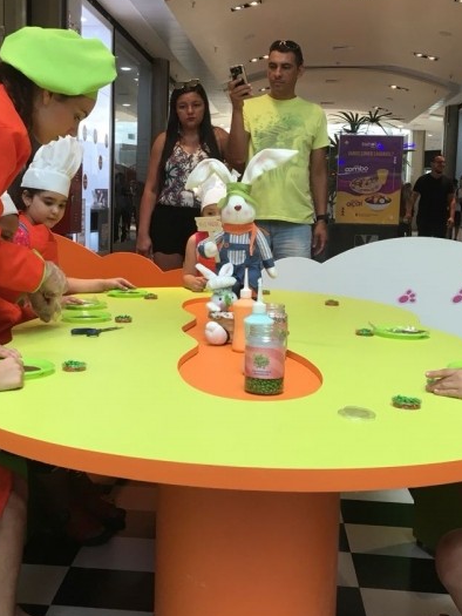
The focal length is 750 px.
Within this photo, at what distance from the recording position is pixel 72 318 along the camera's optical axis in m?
2.19

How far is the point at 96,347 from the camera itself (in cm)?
180

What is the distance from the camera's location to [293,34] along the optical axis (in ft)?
30.3

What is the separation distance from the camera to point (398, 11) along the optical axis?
26.7 feet

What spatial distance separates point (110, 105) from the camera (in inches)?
385

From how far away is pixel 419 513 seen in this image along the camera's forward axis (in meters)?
2.45

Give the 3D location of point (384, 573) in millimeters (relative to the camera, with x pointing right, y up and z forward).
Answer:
(457, -794, 2317)

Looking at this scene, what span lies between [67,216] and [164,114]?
6.84 metres

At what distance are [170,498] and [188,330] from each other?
719mm

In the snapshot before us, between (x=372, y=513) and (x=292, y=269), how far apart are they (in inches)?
46.2

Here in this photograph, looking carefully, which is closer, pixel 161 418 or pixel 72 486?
pixel 161 418

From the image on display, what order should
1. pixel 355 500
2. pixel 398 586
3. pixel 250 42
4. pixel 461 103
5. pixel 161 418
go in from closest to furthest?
pixel 161 418
pixel 398 586
pixel 355 500
pixel 250 42
pixel 461 103

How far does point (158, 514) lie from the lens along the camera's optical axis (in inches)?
65.1

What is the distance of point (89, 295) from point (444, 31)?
779 centimetres

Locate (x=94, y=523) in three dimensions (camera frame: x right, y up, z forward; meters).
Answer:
(-0.44, -0.70, 2.44)

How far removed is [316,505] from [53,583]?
1031 millimetres

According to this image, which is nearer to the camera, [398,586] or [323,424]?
[323,424]

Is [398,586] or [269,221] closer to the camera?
[398,586]

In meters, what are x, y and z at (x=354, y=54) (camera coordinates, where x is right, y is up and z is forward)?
(1.78, 3.66, 10.76)

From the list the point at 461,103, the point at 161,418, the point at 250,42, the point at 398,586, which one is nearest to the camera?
the point at 161,418

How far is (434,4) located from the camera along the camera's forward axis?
7.79m

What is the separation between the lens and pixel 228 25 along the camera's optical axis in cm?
830

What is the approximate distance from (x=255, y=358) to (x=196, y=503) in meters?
0.30
